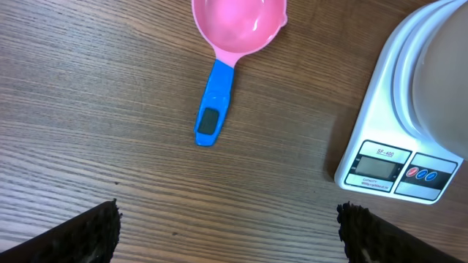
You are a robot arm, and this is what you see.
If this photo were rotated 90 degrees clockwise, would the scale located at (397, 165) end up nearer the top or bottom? bottom
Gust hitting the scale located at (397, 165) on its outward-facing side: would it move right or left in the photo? left
